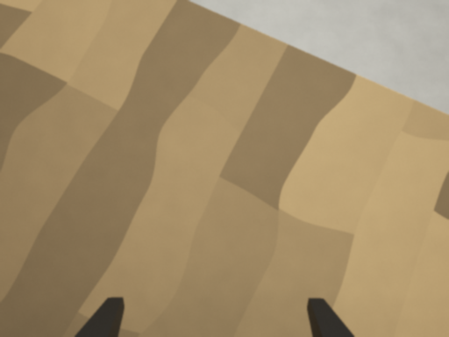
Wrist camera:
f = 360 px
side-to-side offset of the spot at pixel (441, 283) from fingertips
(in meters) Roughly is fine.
right: 0.11 meters
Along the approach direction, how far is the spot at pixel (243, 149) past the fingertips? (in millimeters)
72 millimeters
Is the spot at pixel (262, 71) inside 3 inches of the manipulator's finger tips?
no
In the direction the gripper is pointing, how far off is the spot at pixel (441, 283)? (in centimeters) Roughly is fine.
3 centimeters
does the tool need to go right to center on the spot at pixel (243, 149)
yes
